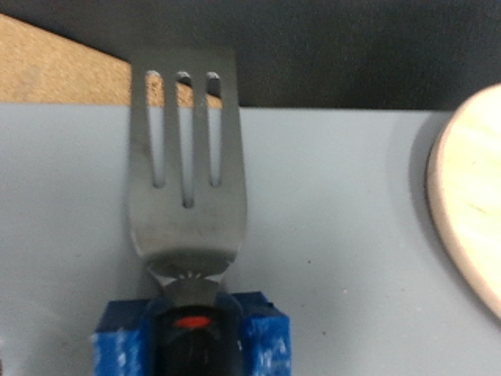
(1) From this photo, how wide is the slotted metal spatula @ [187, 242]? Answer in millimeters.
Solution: around 41 millimeters
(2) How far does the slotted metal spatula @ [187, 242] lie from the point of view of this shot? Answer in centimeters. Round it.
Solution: around 17 centimeters
